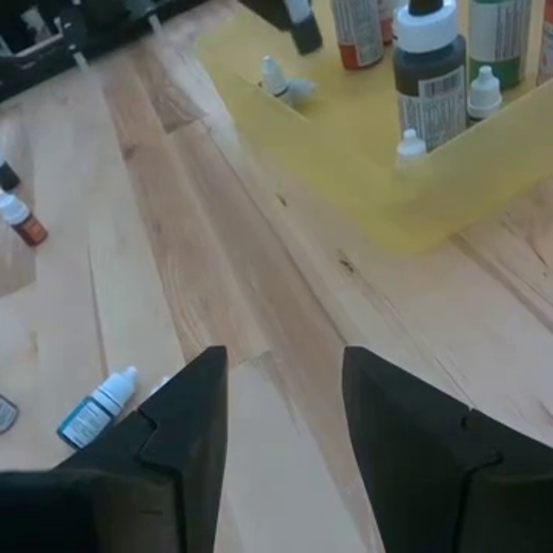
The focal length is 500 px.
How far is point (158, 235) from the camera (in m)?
0.350
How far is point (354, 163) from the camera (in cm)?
23.3
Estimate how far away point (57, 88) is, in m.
0.618
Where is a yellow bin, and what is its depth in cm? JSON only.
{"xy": [415, 201], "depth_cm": 23.1}
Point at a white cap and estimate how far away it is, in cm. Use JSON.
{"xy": [426, 33], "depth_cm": 23.9}
